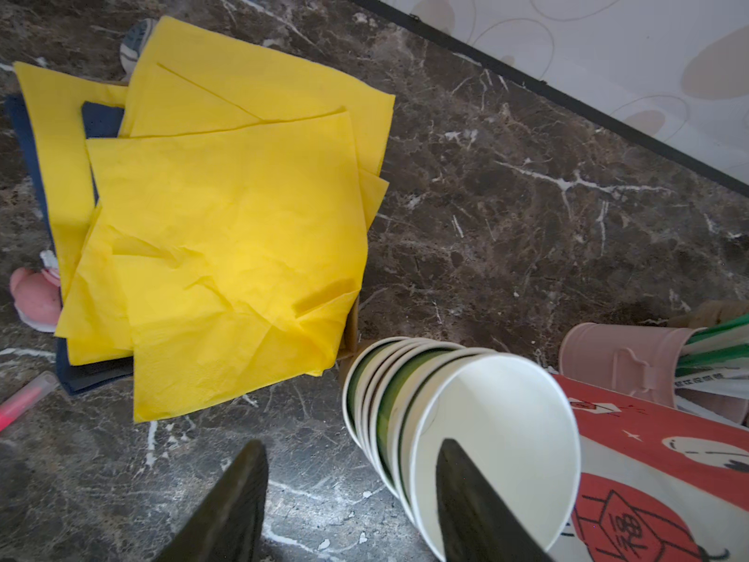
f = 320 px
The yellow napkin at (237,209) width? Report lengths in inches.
Edge to edge, the yellow napkin at (237,209) spans 7.5 inches.
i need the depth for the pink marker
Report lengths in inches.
The range from the camera to the pink marker is 10.0 inches.
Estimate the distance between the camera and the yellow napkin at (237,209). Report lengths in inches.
Looking through the camera, the yellow napkin at (237,209) is about 10.0 inches away.
